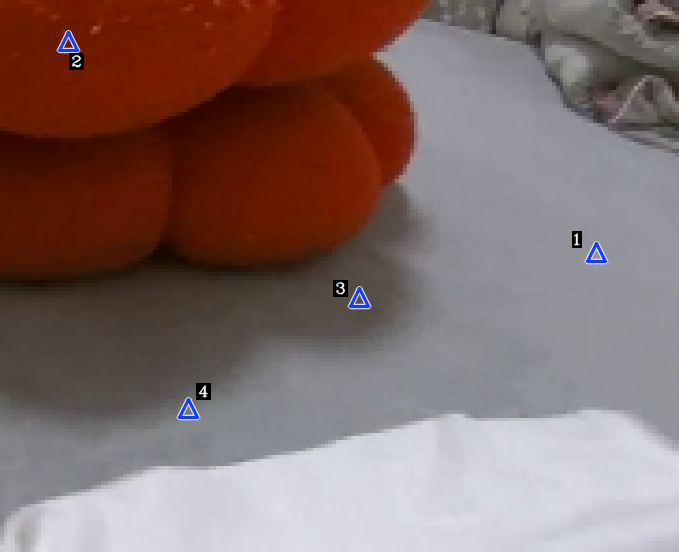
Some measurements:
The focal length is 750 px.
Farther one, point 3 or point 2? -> point 3
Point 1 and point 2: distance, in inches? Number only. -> 15.5
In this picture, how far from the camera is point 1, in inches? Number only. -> 20.6
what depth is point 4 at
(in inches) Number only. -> 11.5
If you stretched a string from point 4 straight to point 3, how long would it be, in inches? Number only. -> 5.1
